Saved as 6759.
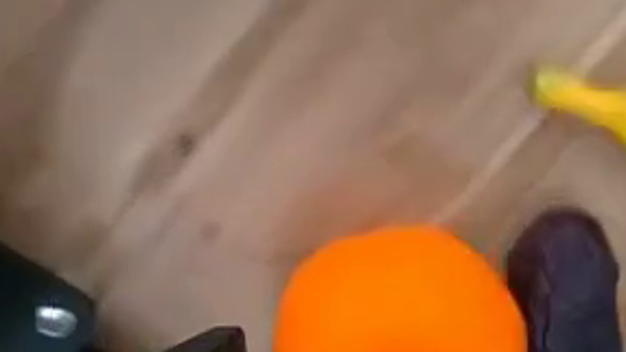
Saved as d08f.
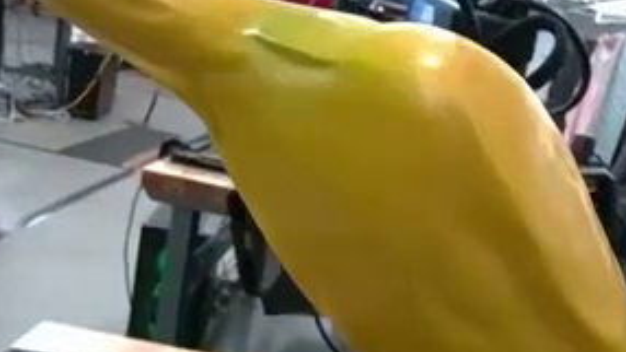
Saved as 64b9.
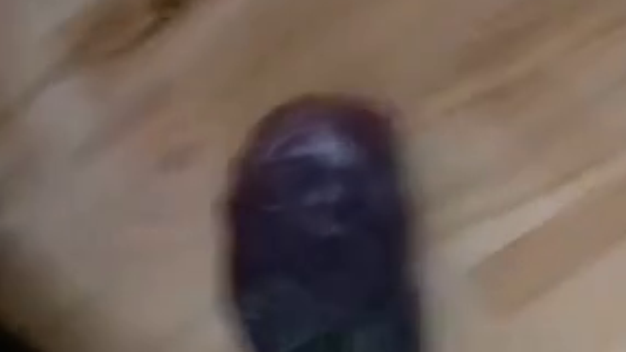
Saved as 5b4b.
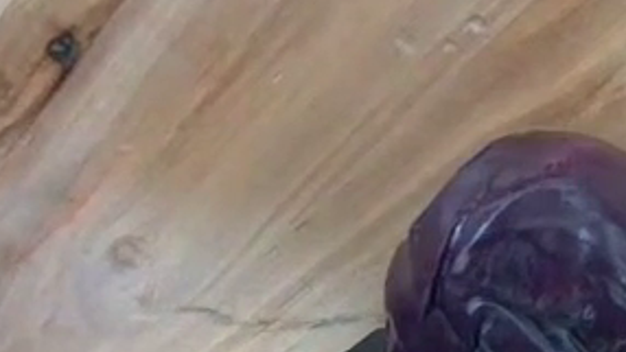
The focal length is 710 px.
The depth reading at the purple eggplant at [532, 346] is 2.7 in.
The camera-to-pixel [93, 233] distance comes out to 4.4 in.
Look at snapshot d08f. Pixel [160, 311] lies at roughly 77.2 in from the camera.
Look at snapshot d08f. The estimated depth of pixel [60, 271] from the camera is 125.7 in.
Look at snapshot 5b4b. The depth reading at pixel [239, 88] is 3.9 in.
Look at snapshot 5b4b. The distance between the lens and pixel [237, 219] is 4.3 in.
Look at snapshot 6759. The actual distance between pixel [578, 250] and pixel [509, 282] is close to 1.1 in.
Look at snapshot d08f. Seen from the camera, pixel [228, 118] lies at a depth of 3.1 in.
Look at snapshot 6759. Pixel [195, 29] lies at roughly 8.8 in from the camera.
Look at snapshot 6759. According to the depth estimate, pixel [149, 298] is 9.8 in from the camera.
